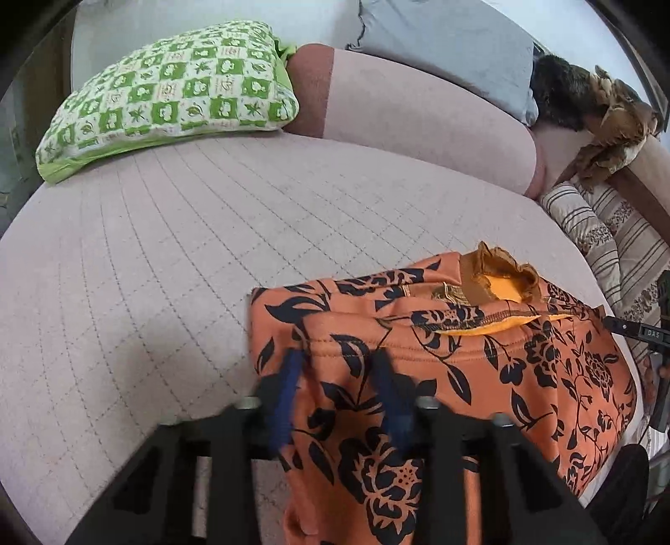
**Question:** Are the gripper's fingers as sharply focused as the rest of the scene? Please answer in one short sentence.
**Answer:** No, the gripper's fingers look blurry while the scene beyond them is sharper.

**Question:** distance from camera to the pink bolster at (410, 121)?
**Answer:** 468 mm

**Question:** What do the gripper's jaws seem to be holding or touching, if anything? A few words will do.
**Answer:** the floral-patterned fabric

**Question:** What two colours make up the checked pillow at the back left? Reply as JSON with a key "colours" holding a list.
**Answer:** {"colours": ["green", "white"]}

